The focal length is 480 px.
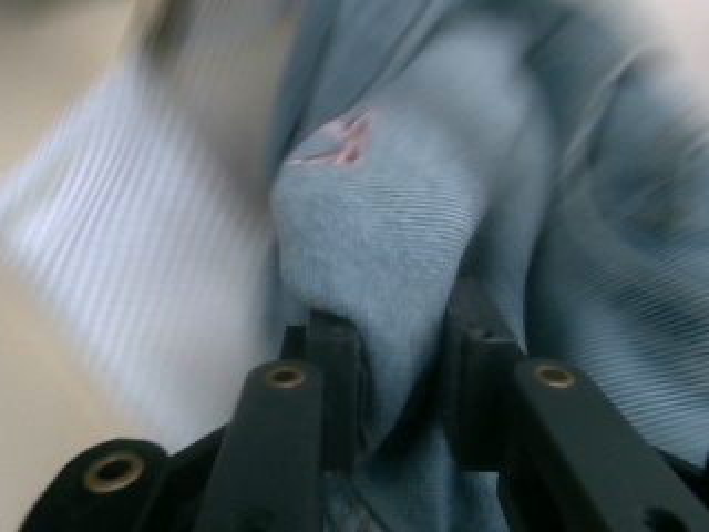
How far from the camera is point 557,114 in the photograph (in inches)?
6.53

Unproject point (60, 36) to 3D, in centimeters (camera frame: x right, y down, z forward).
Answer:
(-11.6, -9.1, 18.7)

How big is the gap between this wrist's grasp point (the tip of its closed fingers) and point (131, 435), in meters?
0.087

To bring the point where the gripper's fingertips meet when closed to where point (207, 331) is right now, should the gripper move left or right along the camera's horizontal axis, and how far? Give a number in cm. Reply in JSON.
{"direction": "left", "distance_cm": 5.4}

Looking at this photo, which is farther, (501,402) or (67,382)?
(67,382)

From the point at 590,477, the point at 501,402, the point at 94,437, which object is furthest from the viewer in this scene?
the point at 94,437

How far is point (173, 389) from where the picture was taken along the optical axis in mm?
146

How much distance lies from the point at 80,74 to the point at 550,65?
17.2 centimetres

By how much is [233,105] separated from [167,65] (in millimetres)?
32

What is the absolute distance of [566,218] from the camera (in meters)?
0.164

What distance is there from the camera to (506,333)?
0.078 meters

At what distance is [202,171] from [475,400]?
0.136 meters

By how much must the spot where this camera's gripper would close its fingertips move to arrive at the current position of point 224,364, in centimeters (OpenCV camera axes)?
(-4.8, 2.5, 3.9)

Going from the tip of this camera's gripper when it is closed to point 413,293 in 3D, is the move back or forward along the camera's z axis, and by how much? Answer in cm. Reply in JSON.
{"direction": "back", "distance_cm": 2.6}

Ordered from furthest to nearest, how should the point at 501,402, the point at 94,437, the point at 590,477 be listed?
the point at 94,437
the point at 501,402
the point at 590,477

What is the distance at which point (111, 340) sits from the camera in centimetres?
14.7

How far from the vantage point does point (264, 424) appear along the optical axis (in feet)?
0.196

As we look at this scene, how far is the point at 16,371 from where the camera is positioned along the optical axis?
13.8 cm

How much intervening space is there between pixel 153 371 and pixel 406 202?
0.333ft

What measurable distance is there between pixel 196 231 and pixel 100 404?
0.204 feet

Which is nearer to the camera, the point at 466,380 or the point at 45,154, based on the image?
the point at 466,380

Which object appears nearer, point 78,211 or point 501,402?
point 501,402

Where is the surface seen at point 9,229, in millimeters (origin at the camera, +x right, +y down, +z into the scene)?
(-111, -12, 151)

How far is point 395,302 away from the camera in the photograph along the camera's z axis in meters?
0.086

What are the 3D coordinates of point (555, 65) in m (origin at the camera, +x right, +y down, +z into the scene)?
(0.068, -0.068, 0.165)

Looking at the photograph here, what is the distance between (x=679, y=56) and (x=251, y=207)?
273 millimetres

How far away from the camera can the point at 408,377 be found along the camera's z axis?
0.086 meters
